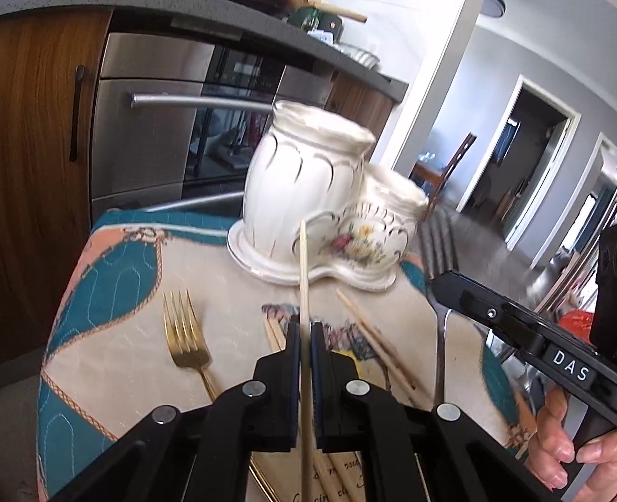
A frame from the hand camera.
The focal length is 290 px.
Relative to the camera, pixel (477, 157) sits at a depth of 301.1 cm.
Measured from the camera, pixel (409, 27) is 86.9 cm away.
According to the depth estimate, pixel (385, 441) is 5.6 cm from the camera.
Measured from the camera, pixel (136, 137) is 41.0 cm away.
